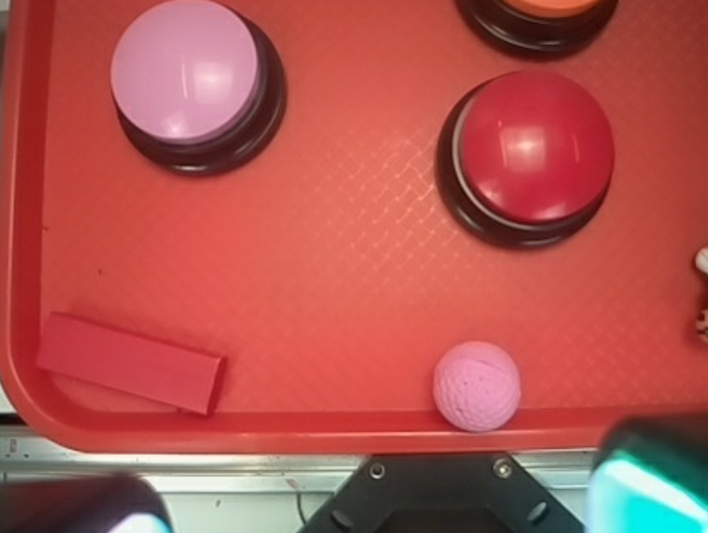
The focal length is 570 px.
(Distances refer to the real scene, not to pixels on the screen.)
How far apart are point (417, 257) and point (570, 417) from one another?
11.2 cm

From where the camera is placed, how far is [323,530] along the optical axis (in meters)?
0.256

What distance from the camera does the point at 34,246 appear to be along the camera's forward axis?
29.0cm

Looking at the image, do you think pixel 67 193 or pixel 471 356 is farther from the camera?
pixel 67 193

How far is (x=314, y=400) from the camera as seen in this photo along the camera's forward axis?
281 mm

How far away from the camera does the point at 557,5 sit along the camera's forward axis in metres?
0.270

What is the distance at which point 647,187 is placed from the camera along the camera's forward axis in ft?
0.945

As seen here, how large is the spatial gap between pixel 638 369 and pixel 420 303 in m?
0.118

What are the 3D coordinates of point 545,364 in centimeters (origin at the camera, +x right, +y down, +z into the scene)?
(9.7, 4.9, 27.8)

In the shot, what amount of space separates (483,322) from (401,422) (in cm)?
6.5

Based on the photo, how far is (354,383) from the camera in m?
0.281

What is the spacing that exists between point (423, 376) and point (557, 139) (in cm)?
13.0

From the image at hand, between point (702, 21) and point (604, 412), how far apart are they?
225 millimetres

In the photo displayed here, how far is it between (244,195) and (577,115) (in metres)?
0.167

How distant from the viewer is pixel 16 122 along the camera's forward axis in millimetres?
287

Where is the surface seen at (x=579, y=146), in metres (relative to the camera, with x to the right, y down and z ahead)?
(0.104, -0.057, 0.258)

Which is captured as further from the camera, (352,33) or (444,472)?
(352,33)

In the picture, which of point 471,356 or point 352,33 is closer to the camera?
point 471,356

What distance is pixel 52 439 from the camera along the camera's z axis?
0.897 feet

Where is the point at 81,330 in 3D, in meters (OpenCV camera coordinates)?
(-0.133, 0.031, 0.276)

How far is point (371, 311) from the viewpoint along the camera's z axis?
0.934ft
